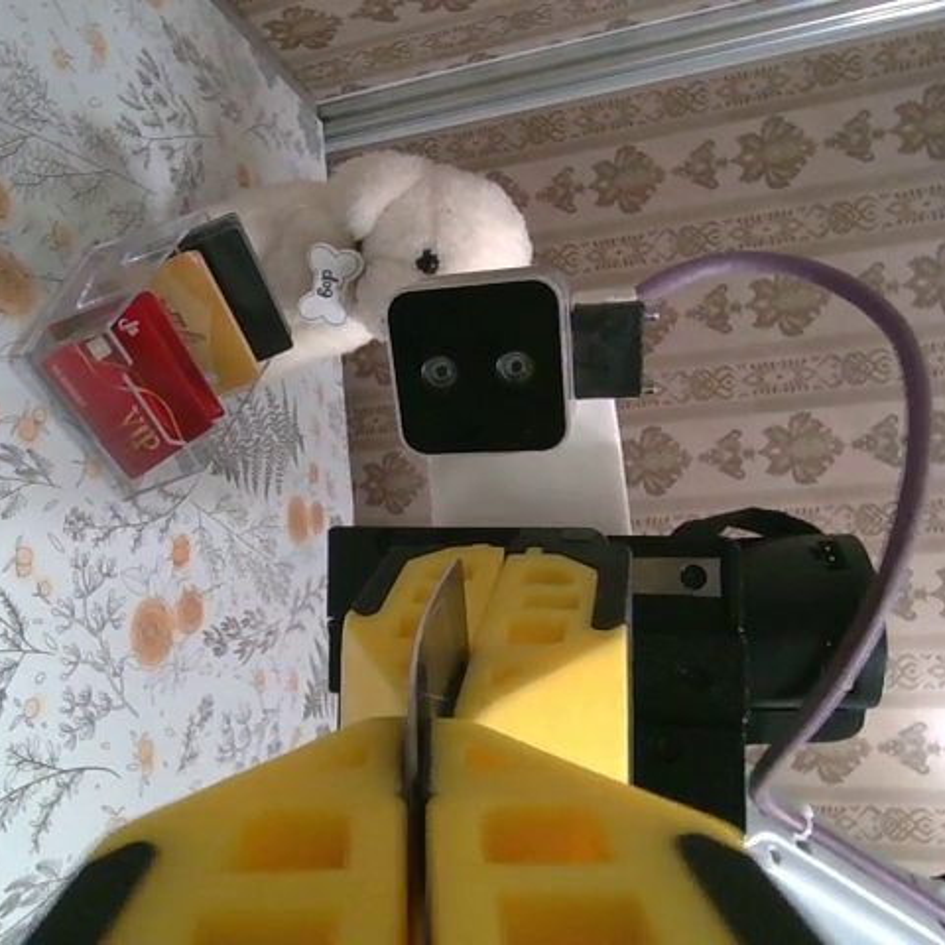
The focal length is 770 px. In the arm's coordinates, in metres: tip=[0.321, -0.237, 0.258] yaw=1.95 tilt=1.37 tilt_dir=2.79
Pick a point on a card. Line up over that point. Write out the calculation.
Card: pixel (430, 640)
Going straight down, the gripper lands: left of the picture
Offset right in the picture ≈ 0.006 m
Offset up in the picture ≈ 0.014 m
Picture right, in the arm's axes = (cos(yaw), sin(yaw)) = (cos(1.95), sin(1.95)) = (-0.370, 0.929)
Picture up, in the arm's axes = (-sin(yaw), cos(yaw)) = (-0.929, -0.370)
Move = offset right · picture right + offset up · picture up = 0.006 · (-0.370, 0.929) + 0.014 · (-0.929, -0.370) = (-0.015, 0.000) m
New position = tip + move = (0.321, -0.237) + (-0.015, 0.000) = (0.306, -0.237) m
Length of the move = √((-0.015)² + 0.000²) = 0.015 m
Lined up already (within 0.02 m)? 0.015 < 0.02, so yes
